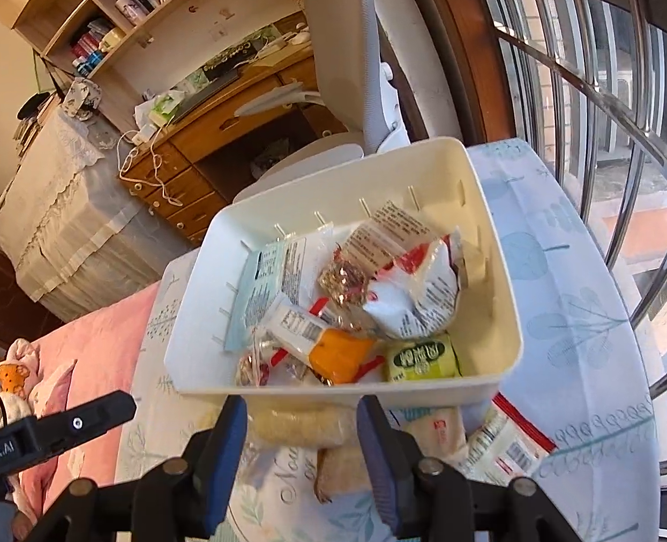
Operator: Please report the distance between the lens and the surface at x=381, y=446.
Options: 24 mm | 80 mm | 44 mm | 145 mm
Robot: 80 mm
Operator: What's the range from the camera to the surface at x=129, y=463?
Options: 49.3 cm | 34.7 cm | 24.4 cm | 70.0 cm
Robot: 34.7 cm
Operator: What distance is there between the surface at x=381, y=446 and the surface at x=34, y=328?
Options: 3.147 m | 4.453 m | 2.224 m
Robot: 3.147 m
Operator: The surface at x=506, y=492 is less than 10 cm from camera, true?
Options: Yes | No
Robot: Yes
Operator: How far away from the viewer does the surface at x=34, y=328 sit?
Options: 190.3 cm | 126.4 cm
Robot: 190.3 cm
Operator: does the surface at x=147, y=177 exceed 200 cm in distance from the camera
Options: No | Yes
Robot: No
